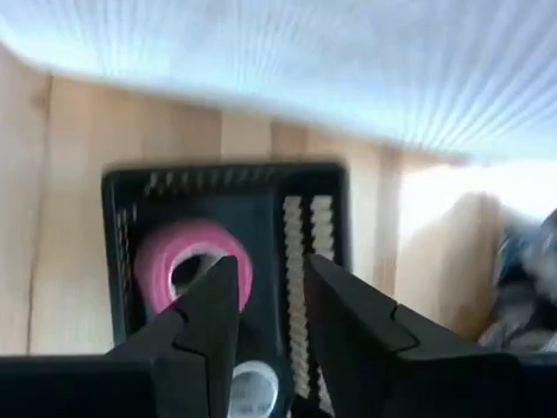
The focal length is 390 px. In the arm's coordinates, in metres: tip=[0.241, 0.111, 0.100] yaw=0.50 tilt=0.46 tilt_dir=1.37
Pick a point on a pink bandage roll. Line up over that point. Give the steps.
Pink bandage roll: pixel (192, 238)
Where the gripper would land: (210, 247)
Gap right in the picture ~ -0.009 m
Gap up in the picture ~ 0.005 m
Picture right, in the arm's axes = (cos(yaw), sin(yaw)) = (cos(0.50), sin(0.50)) = (0.878, 0.479)
Picture up, in the arm's axes = (-sin(yaw), cos(yaw)) = (-0.479, 0.878)
Move = gap right * picture right + gap up * picture up = -0.009 * (0.878, 0.479) + 0.005 * (-0.479, 0.878) = (-0.010, 0.000) m
New position = tip + move = (0.241, 0.111) + (-0.010, 0.000) = (0.231, 0.111) m
Distance to move = sqrt((-0.010)**2 + 0.000**2) = 0.010 m
Already lined up (within 0.02 m)? 0.010 < 0.02, so yes
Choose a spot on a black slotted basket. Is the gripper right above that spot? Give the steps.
Black slotted basket: pixel (277, 202)
Where the gripper would land: (210, 247)
Gap right in the picture ~ 0.046 m
Gap up in the picture ~ 0.024 m
Picture right, in the arm's axes = (cos(yaw), sin(yaw)) = (cos(0.50), sin(0.50)) = (0.878, 0.479)
Picture up, in the arm's axes = (-sin(yaw), cos(yaw)) = (-0.479, 0.878)
Move = gap right * picture right + gap up * picture up = 0.046 * (0.878, 0.479) + 0.024 * (-0.479, 0.878) = (0.029, 0.043) m
New position = tip + move = (0.241, 0.111) + (0.029, 0.043) = (0.270, 0.154) m
Distance to move = sqrt(0.029**2 + 0.043**2) = 0.052 m
Lined up (within 0.02 m)? 0.052 >= 0.02, so no
